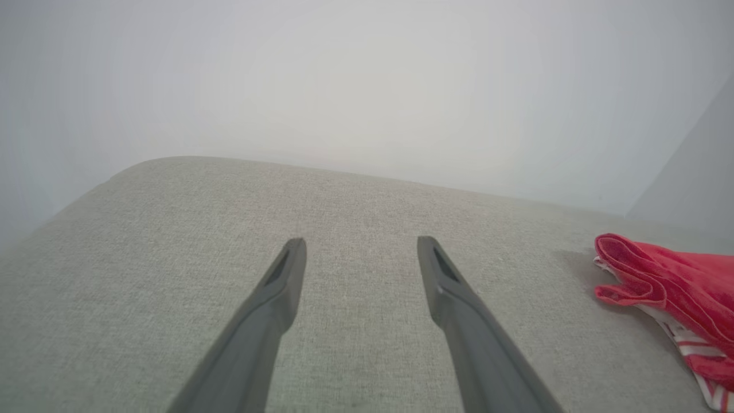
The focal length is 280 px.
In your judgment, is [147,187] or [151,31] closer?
[147,187]

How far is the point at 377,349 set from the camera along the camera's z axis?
19.1cm

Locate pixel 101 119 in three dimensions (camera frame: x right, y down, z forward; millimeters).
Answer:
(-514, -154, 533)

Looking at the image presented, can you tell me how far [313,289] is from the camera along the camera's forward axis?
222mm

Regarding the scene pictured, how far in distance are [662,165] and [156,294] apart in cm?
95.7

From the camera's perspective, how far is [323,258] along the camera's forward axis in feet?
0.82

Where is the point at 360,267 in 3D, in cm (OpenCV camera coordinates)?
(-0.3, 6.1, 24.7)

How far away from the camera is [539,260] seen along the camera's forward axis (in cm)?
29.0

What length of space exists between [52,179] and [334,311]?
2.591 ft

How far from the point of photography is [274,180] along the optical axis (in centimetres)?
36.6

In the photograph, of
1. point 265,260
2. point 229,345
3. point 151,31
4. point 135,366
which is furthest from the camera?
point 151,31

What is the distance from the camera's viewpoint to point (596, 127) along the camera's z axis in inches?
22.41

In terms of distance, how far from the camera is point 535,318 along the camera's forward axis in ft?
0.74

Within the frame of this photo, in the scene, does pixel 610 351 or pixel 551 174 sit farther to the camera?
pixel 551 174

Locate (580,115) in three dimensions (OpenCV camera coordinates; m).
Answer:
(0.437, -0.167, 0.555)

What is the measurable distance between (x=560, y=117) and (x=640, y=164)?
26.0 centimetres

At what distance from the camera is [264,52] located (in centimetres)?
48.2

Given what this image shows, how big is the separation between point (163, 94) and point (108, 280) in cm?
43.5

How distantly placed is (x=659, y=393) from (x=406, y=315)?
193 mm

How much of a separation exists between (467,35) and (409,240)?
1.276ft

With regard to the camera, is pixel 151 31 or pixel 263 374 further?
pixel 151 31

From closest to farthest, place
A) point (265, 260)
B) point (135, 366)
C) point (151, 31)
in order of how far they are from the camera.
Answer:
point (135, 366) < point (265, 260) < point (151, 31)

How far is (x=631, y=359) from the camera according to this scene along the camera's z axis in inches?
8.10
